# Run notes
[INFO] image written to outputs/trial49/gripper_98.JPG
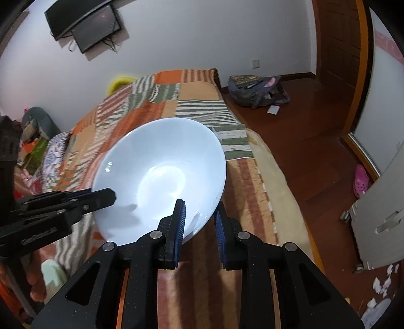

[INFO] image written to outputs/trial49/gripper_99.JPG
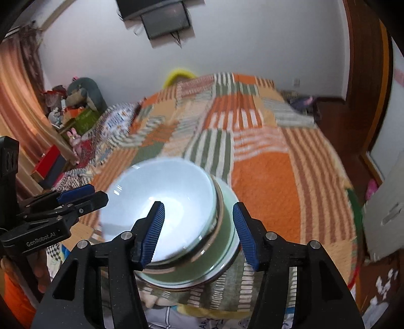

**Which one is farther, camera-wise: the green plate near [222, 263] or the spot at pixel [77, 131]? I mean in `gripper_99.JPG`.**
the spot at pixel [77, 131]

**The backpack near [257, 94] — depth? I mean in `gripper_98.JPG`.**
1.083 meters

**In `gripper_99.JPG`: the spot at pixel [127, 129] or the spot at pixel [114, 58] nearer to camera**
the spot at pixel [127, 129]

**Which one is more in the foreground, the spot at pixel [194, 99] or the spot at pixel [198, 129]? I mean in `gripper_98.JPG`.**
the spot at pixel [198, 129]

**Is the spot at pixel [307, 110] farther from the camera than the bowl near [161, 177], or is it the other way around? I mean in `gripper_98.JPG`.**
the spot at pixel [307, 110]

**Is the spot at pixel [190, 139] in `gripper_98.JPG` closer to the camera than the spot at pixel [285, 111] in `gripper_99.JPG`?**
yes

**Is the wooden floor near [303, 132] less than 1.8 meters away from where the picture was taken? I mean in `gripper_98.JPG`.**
yes

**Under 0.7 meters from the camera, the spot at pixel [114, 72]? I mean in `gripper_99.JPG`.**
no

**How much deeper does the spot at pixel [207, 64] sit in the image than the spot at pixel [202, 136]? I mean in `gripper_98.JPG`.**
1.028 meters

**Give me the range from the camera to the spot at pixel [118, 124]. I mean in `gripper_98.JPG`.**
0.406 meters

